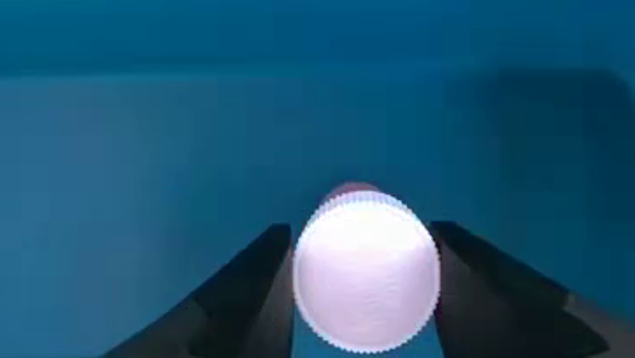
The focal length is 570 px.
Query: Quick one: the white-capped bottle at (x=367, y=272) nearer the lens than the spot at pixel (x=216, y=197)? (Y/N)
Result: Y
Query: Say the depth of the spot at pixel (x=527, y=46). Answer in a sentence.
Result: The spot at pixel (x=527, y=46) appears at a camera distance of 15.1cm.
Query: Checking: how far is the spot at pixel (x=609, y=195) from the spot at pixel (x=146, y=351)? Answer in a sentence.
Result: The direct distance between the spot at pixel (x=609, y=195) and the spot at pixel (x=146, y=351) works out to 14.3cm.
